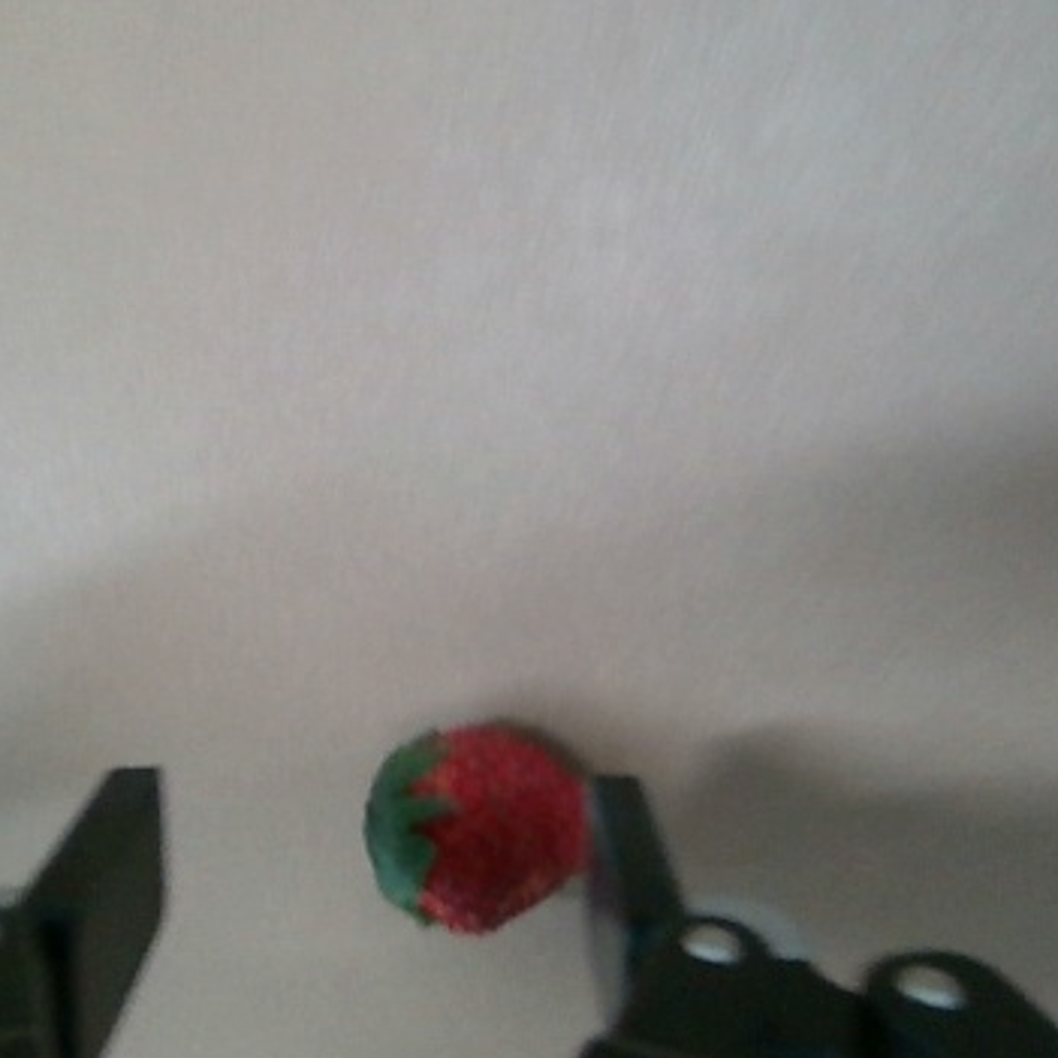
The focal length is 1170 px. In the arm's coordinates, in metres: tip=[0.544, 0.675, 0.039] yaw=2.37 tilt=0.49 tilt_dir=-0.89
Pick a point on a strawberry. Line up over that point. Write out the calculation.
Strawberry: pixel (480, 815)
Where the gripper would land: (473, 760)
Gap right in the picture ≈ 0.003 m
Gap up in the picture ≈ -0.006 m
Picture right, in the arm's axes = (cos(yaw), sin(yaw)) = (cos(2.37), sin(2.37)) = (-0.717, 0.697)
Picture up, in the arm's axes = (-sin(yaw), cos(yaw)) = (-0.697, -0.717)
Move = gap right · picture right + gap up · picture up = 0.003 · (-0.717, 0.697) + (-0.006) · (-0.697, -0.717) = (0.002, 0.006) m
Goal = tip + move = (0.544, 0.675) + (0.002, 0.006) = (0.546, 0.681) m
Distance to move = √(0.002² + 0.006²) = 0.006 m
Already lined up (within 0.02 m)? 0.006 < 0.02, so yes
